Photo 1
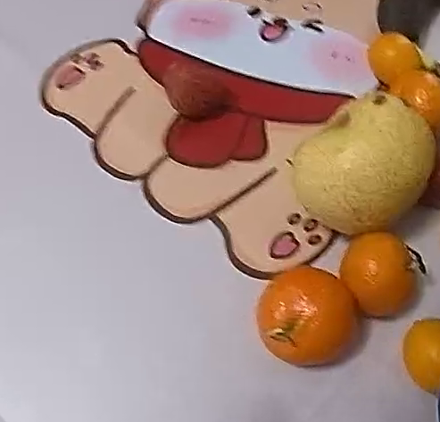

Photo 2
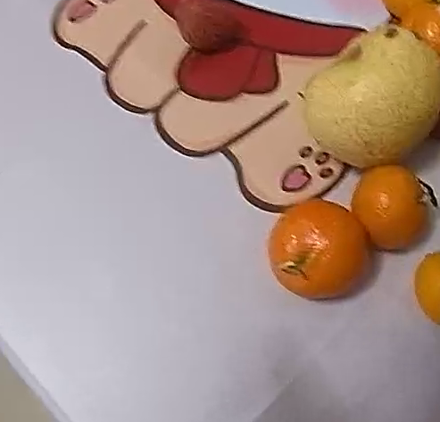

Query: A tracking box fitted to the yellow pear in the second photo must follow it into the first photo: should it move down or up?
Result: Down.
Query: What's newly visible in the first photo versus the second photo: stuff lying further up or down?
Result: Up.
